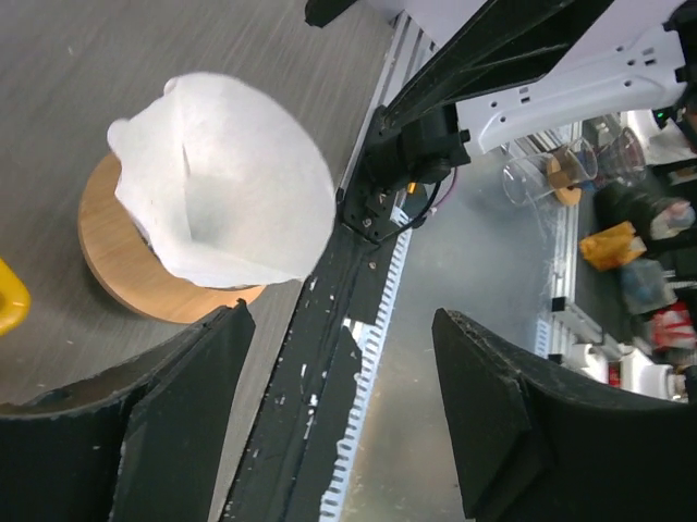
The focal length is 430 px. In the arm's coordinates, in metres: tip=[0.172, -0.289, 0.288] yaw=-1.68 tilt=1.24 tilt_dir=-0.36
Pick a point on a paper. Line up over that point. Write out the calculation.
Paper: pixel (225, 187)
Spot straight below the gripper: (148, 357)
Offset right in the image ≈ -0.005 m, after correcting for the viewing angle (in raw pixels, the point is right of the landing spot)
Offset up in the image ≈ 0.091 m
Image right, in the arm's axes = (cos(yaw), sin(yaw)) = (cos(-1.68), sin(-1.68)) = (-0.109, -0.994)
Image up, in the arm's axes = (-sin(yaw), cos(yaw)) = (0.994, -0.109)
Move = offset right × image right + offset up × image up = -0.005 × (-0.109, -0.994) + 0.091 × (0.994, -0.109) = (0.091, -0.005) m
Target = tip + move = (0.172, -0.289) + (0.091, -0.005) = (0.263, -0.294) m
Length of the move = √(0.091² + (-0.005)²) = 0.091 m
Already lined up (within 0.02 m)? 0.091 ≥ 0.02, so no
